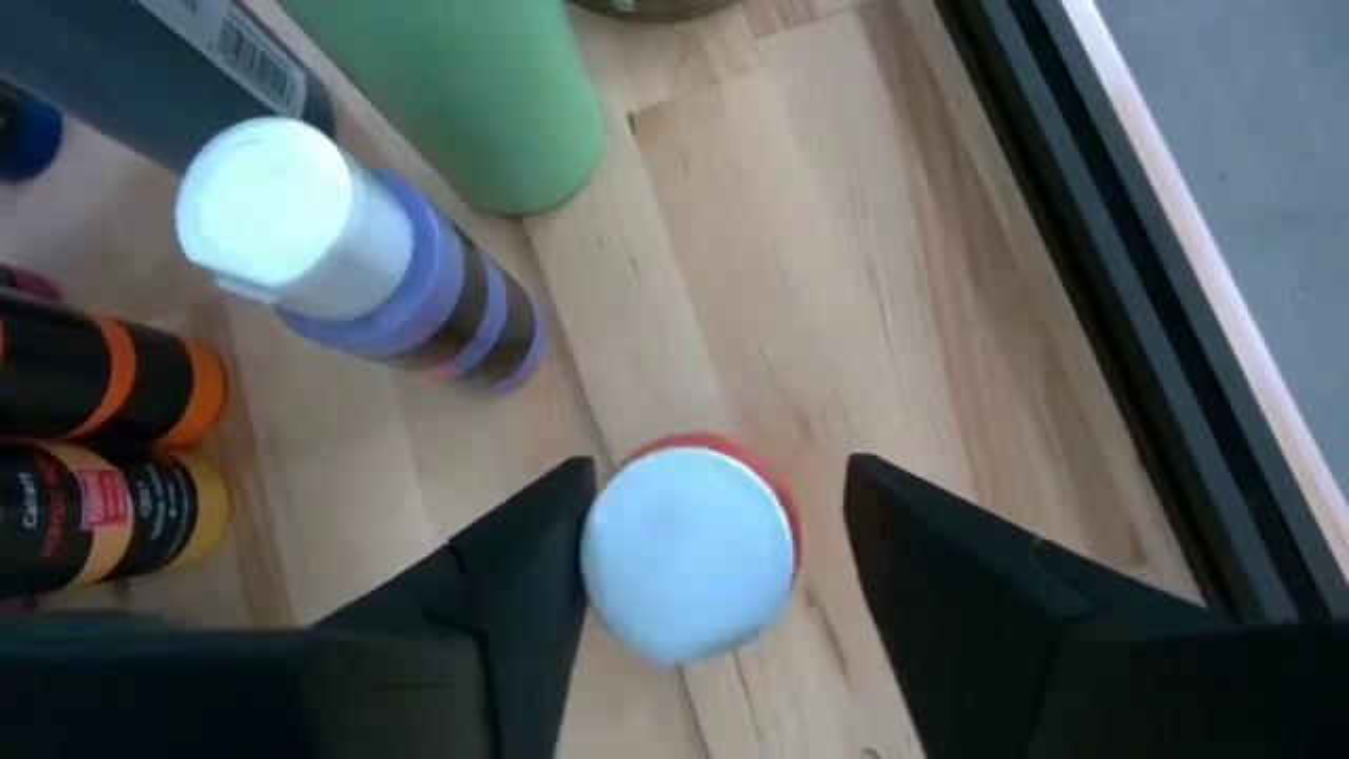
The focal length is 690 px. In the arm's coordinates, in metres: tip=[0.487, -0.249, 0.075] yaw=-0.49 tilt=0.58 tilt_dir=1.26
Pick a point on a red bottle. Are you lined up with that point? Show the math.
Red bottle: pixel (690, 559)
Going straight down, the gripper lands at: (737, 489)
Error right in the image ≈ -0.005 m
Error up in the image ≈ -0.010 m
Image right, in the arm's axes = (cos(yaw), sin(yaw)) = (cos(-0.49), sin(-0.49)) = (0.882, -0.471)
Image up, in the arm's axes = (-sin(yaw), cos(yaw)) = (0.471, 0.882)
Move = error right * image right + error up * image up = -0.005 * (0.882, -0.471) + (-0.010) * (0.471, 0.882) = (-0.009, -0.006) m
Target = tip + move = (0.487, -0.249) + (-0.009, -0.006) = (0.478, -0.255) m
Length of the move = sqrt((-0.009)^2 + (-0.006)^2) = 0.011 m
Lined up (within 0.02 m)? 0.011 < 0.02, so yes
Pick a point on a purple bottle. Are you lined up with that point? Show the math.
Purple bottle: pixel (401, 285)
Going straight down, the gripper lands at: (737, 489)
Error right in the image ≈ -0.056 m
Error up in the image ≈ 0.033 m
Image right, in the arm's axes = (cos(yaw), sin(yaw)) = (cos(-0.49), sin(-0.49)) = (0.882, -0.471)
Image up, in the arm's axes = (-sin(yaw), cos(yaw)) = (0.471, 0.882)
Move = error right * image right + error up * image up = -0.056 * (0.882, -0.471) + 0.033 * (0.471, 0.882) = (-0.034, 0.055) m
Target = tip + move = (0.487, -0.249) + (-0.034, 0.055) = (0.453, -0.194) m
Length of the move = sqrt((-0.034)^2 + 0.055^2) = 0.065 m
Lined up (within 0.02 m)? 0.065 >= 0.02, so no
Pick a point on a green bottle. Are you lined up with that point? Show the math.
Green bottle: pixel (456, 85)
Going straight down, the gripper lands at: (737, 489)
Error right in the image ≈ -0.054 m
Error up in the image ≈ 0.078 m
Image right, in the arm's axes = (cos(yaw), sin(yaw)) = (cos(-0.49), sin(-0.49)) = (0.882, -0.471)
Image up, in the arm's axes = (-sin(yaw), cos(yaw)) = (0.471, 0.882)
Move = error right * image right + error up * image up = -0.054 * (0.882, -0.471) + 0.078 * (0.471, 0.882) = (-0.011, 0.094) m
Target = tip + move = (0.487, -0.249) + (-0.011, 0.094) = (0.476, -0.155) m
Length of the move = sqrt((-0.011)^2 + 0.094^2) = 0.095 m
Lined up (within 0.02 m)? 0.095 >= 0.02, so no
